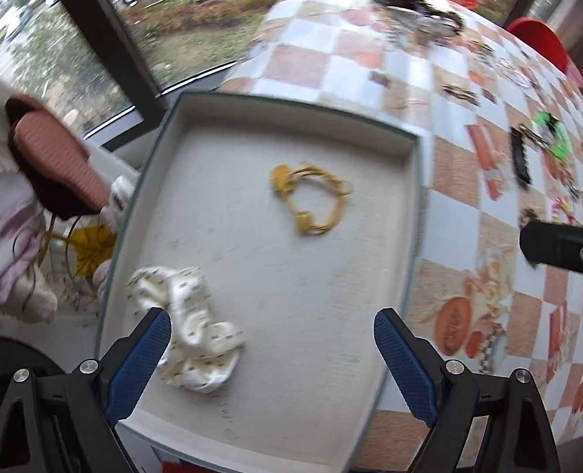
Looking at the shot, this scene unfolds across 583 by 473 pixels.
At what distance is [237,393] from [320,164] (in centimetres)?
19.7

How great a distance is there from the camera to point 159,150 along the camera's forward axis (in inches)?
7.67

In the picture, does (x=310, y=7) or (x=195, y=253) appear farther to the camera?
(x=310, y=7)

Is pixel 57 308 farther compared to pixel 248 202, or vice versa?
pixel 57 308

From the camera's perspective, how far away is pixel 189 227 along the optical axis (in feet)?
0.682

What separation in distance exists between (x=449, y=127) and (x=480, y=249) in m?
0.134

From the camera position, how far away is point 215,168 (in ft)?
0.719

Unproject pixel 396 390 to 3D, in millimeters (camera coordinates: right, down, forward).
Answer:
(89, 127, 188)

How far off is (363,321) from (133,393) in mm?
168

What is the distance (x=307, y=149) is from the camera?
0.734 ft

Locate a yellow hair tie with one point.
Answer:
[311,199]

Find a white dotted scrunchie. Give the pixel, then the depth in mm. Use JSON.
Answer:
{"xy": [199, 339], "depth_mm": 146}

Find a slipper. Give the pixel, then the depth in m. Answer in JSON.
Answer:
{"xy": [58, 155], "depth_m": 0.276}

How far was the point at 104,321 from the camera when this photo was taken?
0.164m

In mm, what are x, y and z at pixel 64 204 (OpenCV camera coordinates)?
(-371, -53, 328)

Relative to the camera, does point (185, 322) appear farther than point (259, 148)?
No

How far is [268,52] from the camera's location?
10.05 inches

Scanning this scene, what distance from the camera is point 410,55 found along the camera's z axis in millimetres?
268

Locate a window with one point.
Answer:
(63, 28)

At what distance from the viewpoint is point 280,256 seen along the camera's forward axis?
204 millimetres

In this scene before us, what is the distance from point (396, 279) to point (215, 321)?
0.467 ft

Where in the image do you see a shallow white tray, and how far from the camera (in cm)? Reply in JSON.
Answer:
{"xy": [199, 120], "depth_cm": 22.5}
